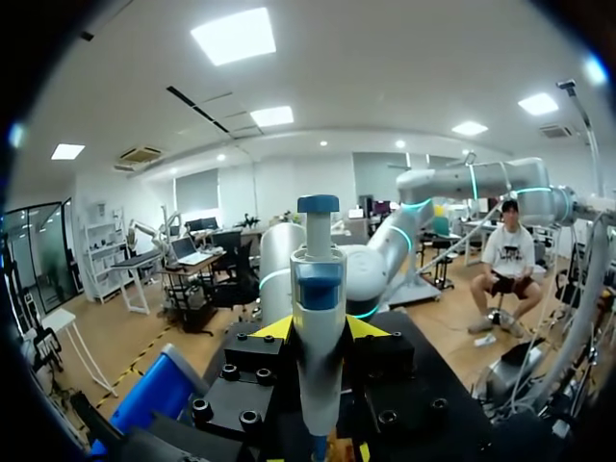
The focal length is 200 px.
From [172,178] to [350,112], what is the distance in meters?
5.362

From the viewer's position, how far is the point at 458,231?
3425 millimetres

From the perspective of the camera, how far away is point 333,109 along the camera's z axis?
8.683ft

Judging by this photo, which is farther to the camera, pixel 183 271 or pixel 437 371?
pixel 183 271

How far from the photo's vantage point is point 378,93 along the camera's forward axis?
6.888ft

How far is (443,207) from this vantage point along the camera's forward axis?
3.609m

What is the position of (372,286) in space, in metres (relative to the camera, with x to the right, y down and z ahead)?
(0.083, 0.069, 0.297)

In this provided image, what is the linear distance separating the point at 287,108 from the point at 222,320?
2.852m

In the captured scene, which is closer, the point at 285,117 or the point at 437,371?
the point at 437,371

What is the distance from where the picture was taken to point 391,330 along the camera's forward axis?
62.6 centimetres

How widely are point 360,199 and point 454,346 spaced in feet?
14.810

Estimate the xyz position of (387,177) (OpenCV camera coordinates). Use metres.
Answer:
(1.936, -1.760, 5.279)

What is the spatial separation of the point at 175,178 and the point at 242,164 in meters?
2.283

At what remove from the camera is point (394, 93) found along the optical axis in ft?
6.764

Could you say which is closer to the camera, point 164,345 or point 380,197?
point 164,345

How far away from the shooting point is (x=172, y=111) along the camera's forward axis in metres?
1.696

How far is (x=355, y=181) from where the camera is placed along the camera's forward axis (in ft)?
17.196

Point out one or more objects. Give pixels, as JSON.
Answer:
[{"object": "pipette", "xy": [319, 288]}]
